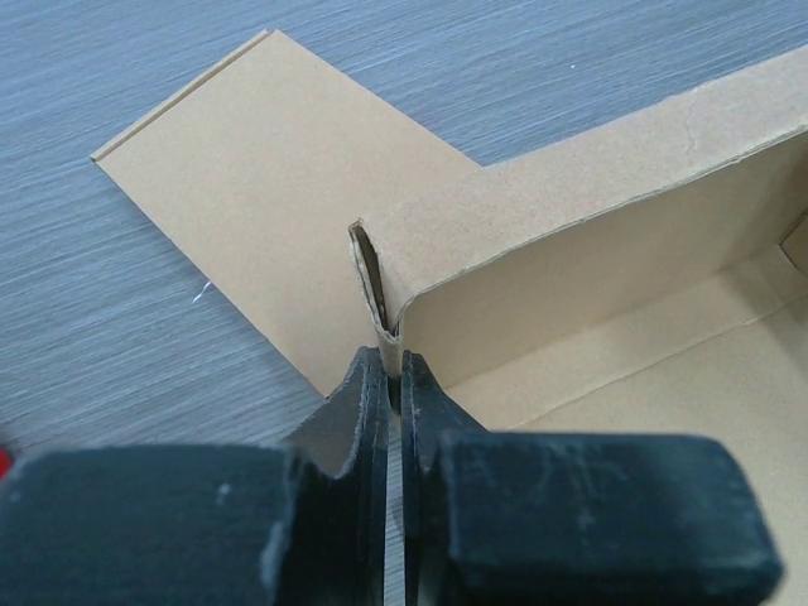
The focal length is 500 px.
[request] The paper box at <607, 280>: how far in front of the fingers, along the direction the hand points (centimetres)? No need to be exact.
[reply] That'd be 5 cm.
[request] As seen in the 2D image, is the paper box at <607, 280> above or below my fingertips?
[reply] In the 2D image, the paper box at <607, 280> is above the fingertips.
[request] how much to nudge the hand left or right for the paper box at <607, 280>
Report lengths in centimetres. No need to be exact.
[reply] It comes to 8 cm to the right.
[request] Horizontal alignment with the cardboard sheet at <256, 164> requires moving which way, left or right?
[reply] Easy: left.
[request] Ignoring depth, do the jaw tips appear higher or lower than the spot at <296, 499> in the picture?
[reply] In the picture, the jaw tips appear higher than the spot at <296, 499>.
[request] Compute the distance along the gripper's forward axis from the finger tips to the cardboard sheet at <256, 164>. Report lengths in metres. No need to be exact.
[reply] It's 0.14 m.
